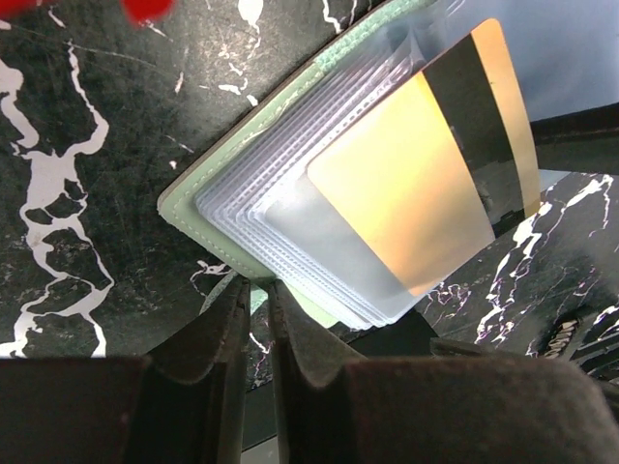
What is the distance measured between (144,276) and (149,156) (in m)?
0.043

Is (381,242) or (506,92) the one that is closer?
(506,92)

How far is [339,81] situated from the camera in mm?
106

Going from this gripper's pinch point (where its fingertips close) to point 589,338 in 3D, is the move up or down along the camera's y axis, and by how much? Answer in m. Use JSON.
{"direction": "down", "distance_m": 0.069}

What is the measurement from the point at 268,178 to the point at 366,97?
0.031m

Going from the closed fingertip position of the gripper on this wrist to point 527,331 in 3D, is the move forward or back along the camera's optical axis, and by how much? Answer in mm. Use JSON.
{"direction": "forward", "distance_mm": 151}

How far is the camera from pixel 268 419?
19.0cm

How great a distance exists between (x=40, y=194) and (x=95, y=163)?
0.016m

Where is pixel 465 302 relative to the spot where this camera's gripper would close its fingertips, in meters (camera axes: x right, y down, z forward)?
(0.102, 0.018, 0.085)

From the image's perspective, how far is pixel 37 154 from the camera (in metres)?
0.092

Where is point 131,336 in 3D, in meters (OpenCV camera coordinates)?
(-0.064, 0.037, 0.143)

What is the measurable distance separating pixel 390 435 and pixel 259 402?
18.0cm

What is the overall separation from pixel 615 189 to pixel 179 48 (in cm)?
22.2

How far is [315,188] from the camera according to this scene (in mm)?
110

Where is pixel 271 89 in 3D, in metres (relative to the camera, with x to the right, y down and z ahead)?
(-0.010, -0.037, 0.108)

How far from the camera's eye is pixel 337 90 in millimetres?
106

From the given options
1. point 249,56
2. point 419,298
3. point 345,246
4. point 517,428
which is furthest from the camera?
point 419,298

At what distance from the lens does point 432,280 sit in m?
0.158

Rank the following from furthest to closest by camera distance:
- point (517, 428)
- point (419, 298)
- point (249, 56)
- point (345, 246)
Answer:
point (419, 298)
point (345, 246)
point (249, 56)
point (517, 428)

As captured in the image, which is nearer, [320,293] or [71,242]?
[71,242]

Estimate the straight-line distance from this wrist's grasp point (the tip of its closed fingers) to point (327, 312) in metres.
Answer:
0.027

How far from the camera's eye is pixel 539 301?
27.3 cm

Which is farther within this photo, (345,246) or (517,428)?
(345,246)

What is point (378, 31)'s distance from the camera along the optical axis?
0.108 m

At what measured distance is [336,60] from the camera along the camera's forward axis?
0.356ft

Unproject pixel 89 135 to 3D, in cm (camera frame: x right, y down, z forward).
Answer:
(-5.3, -2.3, 9.5)

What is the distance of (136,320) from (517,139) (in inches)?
5.18
